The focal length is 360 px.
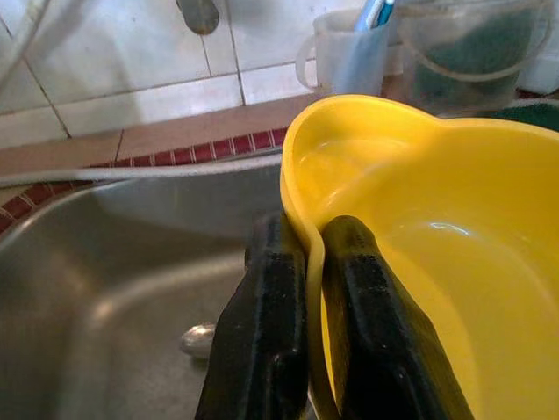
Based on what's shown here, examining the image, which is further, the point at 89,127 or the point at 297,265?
the point at 89,127

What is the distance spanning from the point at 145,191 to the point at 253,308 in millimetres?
298

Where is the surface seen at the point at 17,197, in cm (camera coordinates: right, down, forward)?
(-23.0, -1.1, 30.7)

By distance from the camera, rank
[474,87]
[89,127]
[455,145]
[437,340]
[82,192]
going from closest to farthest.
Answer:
1. [437,340]
2. [455,145]
3. [474,87]
4. [82,192]
5. [89,127]

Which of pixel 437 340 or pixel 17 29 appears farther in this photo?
pixel 17 29

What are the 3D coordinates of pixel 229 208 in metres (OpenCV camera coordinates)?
(-0.052, -0.001, 0.367)

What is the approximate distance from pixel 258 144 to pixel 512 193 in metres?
0.244

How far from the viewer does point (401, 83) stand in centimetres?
34.4

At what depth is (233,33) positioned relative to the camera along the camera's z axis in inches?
13.49

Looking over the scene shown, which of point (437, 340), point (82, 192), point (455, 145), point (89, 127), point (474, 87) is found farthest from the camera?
point (89, 127)

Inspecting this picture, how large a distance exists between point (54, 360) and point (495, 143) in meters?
0.367

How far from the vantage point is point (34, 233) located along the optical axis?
0.301 metres

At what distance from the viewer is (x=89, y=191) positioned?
322 millimetres

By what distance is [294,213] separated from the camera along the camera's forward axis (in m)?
0.085

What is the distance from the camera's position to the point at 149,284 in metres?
0.391

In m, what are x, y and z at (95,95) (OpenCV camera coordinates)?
(-0.185, -0.115, 0.352)

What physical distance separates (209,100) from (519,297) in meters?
0.335

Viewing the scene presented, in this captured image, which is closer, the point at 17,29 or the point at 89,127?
the point at 17,29

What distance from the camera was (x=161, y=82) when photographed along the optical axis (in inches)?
14.09

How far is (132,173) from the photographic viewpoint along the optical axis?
0.317 metres

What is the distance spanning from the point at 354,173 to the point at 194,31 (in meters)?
0.215

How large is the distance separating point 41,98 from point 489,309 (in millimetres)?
406

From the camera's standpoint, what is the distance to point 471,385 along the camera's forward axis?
0.387ft
